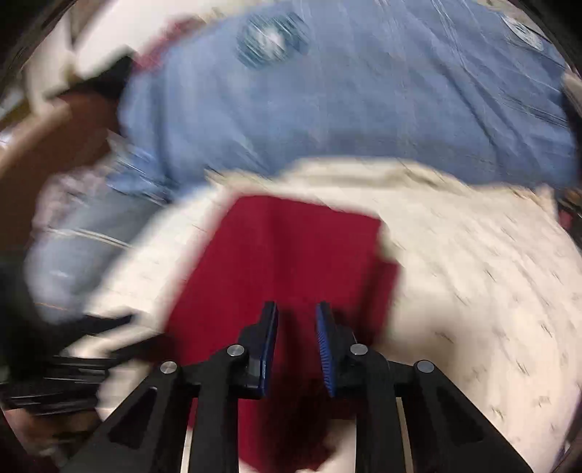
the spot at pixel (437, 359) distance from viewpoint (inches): 5.7
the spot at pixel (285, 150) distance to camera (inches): 15.5
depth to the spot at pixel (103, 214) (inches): 15.9
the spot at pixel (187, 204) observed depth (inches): 18.0
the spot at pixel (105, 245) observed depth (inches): 15.0
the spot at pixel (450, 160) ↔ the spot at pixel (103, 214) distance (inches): 29.9
